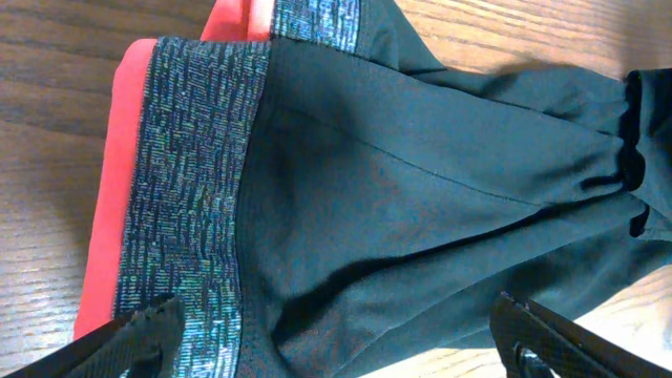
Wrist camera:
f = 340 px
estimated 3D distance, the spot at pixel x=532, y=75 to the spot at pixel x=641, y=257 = 20.8 centimeters
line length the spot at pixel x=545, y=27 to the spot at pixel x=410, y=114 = 16.8 centimeters
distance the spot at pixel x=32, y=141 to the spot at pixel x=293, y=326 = 13.2 centimeters
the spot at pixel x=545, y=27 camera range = 26.2 centimeters
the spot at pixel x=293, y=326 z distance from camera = 16.1 centimeters
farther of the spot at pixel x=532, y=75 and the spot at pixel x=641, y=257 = the spot at pixel x=641, y=257
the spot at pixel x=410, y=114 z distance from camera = 18.5 centimeters
